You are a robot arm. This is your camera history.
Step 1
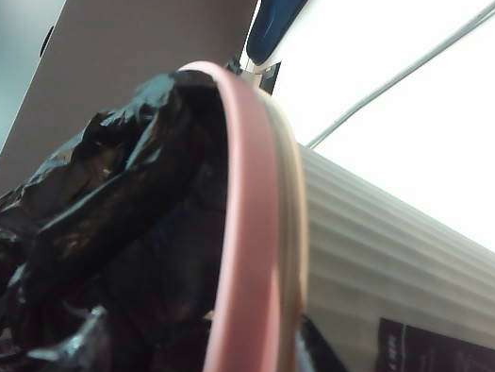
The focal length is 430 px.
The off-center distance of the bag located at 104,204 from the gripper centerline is 3.2 cm left.
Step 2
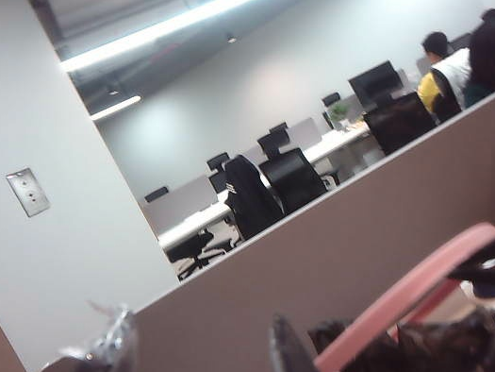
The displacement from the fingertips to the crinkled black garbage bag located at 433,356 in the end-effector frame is 16.1 cm right, 22.8 cm down and 16.2 cm forward.
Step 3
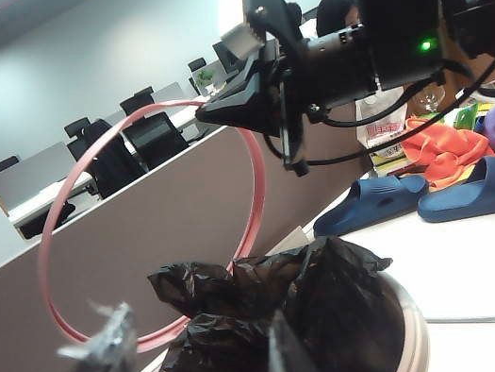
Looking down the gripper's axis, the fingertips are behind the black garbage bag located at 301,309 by 14.4 cm.
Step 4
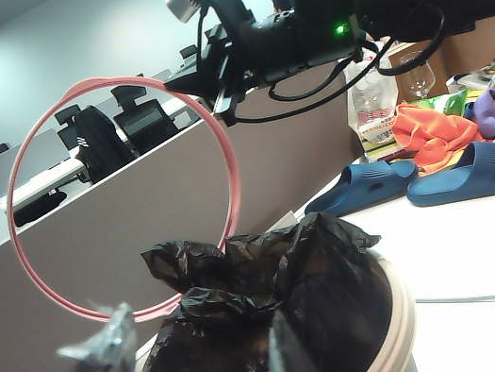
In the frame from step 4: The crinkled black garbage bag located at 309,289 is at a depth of 30.8 cm.
